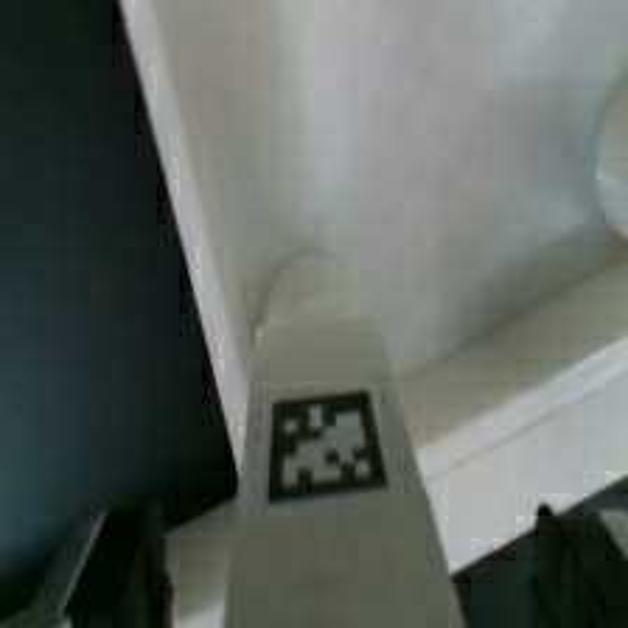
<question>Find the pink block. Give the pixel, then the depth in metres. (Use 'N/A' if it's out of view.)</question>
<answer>N/A</answer>
